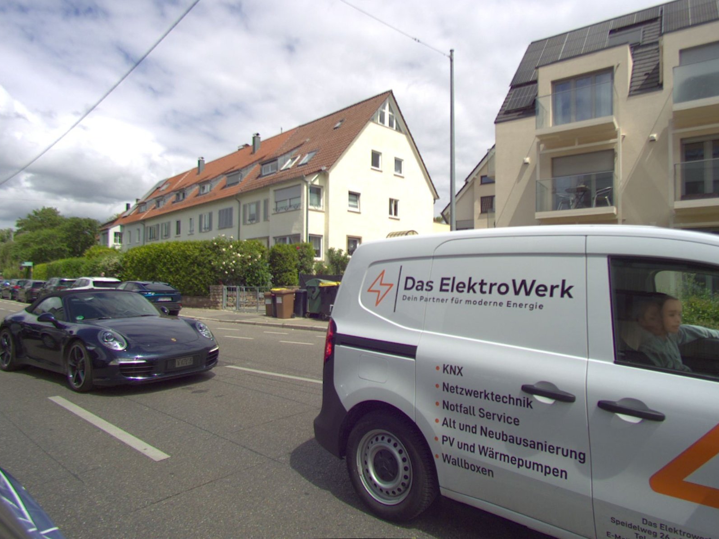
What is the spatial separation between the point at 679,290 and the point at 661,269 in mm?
110

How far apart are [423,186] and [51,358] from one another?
96.8ft

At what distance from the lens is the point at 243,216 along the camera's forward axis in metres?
33.7

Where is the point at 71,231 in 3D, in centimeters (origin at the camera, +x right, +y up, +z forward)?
(-3088, 399, 4869)

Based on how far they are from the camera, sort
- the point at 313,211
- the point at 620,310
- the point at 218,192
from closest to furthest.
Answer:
1. the point at 620,310
2. the point at 313,211
3. the point at 218,192

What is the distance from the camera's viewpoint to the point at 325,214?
27.1 metres

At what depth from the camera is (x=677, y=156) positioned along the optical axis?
45.1 ft

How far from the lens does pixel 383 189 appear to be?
3038cm

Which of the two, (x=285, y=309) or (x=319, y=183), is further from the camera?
(x=319, y=183)

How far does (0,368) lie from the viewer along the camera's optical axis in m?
7.16

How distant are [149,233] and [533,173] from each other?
42.2 m

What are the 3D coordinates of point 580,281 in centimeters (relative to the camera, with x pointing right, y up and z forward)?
(108, -6, 216)

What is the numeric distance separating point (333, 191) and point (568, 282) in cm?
2548

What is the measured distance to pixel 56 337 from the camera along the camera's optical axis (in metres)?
6.23

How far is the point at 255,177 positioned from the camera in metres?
34.6

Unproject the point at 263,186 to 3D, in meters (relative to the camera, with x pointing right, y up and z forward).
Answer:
(-6.74, 5.70, 31.67)

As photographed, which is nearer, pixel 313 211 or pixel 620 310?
pixel 620 310

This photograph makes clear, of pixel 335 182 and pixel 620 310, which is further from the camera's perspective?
pixel 335 182

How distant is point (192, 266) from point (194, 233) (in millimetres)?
18730

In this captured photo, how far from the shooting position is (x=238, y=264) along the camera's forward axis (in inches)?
847

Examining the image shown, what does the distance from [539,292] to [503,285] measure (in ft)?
0.62

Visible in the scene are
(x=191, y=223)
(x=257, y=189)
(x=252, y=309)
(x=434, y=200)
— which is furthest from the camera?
(x=191, y=223)

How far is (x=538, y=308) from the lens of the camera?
88.5 inches
